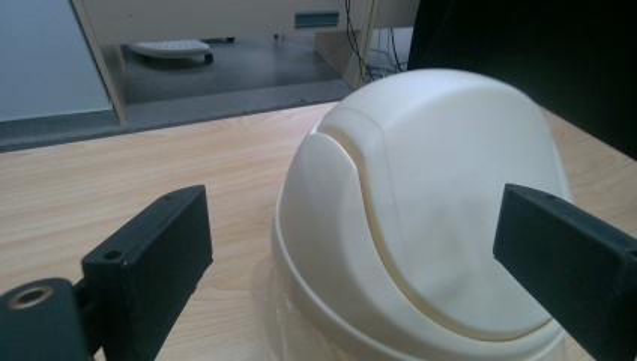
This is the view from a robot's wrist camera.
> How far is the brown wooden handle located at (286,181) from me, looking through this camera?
not in frame
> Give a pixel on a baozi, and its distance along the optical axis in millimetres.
no baozi visible
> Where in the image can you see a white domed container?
(428,218)
